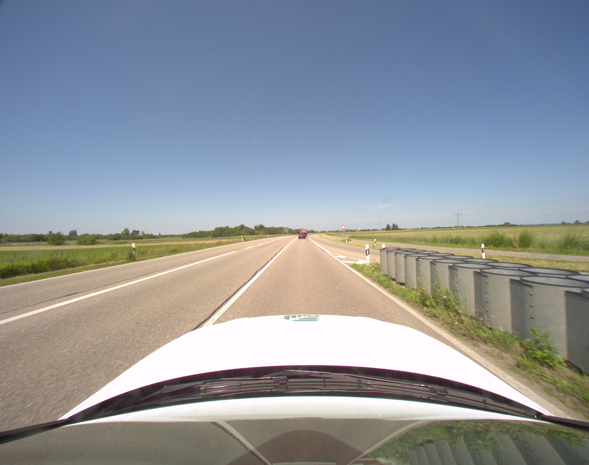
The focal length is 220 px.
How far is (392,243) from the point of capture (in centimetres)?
2890

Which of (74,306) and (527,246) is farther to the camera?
(527,246)

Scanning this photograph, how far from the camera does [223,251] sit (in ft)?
58.7

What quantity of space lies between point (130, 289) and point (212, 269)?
321cm

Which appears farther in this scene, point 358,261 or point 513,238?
point 513,238

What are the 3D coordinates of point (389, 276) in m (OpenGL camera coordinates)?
(2.61, -1.28, -6.31)

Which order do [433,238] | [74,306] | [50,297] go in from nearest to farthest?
[74,306] → [50,297] → [433,238]

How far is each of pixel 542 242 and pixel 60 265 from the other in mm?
31149

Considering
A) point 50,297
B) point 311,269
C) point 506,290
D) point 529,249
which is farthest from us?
point 529,249

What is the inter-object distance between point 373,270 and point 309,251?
10186mm

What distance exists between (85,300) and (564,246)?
23868mm

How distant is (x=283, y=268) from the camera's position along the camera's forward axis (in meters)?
9.24

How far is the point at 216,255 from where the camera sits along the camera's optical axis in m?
15.1

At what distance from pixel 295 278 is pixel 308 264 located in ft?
10.4

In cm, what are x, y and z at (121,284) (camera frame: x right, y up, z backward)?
(-552, -165, -687)

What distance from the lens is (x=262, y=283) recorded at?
21.4 ft

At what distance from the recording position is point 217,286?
6331 mm

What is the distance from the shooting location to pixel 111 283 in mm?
7123

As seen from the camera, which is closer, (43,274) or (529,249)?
(43,274)

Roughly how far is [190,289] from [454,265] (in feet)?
20.6

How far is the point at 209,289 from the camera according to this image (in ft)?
19.6

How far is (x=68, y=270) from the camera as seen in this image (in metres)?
11.0

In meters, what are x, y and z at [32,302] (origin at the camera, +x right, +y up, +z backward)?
(-6.38, -1.68, -5.28)
